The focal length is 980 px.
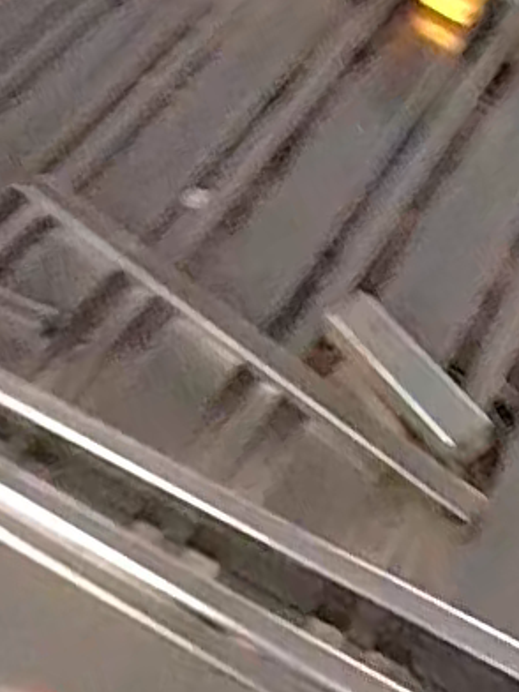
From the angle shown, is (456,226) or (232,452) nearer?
(232,452)

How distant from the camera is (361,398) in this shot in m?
0.874

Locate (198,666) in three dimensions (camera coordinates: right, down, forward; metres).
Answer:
(-0.039, 0.208, 0.694)

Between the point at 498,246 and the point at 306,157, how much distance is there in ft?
0.792

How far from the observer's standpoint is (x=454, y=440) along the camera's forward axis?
2.772 ft

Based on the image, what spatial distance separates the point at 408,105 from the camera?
3.622 feet

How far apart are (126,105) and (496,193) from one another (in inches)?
17.03

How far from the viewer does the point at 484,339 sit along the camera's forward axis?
2.951 ft

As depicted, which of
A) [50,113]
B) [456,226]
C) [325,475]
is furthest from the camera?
[50,113]

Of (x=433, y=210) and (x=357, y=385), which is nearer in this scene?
(x=357, y=385)

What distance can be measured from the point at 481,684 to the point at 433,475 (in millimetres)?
167

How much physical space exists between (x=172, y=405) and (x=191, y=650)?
25.2 cm

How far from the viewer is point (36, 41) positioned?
1194mm

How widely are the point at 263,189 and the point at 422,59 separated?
0.276 meters

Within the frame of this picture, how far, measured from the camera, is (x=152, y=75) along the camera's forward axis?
1157 mm

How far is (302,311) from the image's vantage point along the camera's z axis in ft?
2.999

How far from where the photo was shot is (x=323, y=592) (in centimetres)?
75.0

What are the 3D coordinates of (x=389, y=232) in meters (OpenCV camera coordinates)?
(0.131, -0.115, 0.983)

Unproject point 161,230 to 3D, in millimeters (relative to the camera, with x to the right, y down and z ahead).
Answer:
(-99, -118, 995)

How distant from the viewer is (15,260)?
1023 mm

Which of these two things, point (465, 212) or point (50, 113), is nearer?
point (465, 212)

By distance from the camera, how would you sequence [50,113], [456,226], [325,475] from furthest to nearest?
[50,113] > [456,226] > [325,475]

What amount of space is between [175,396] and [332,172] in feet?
1.021
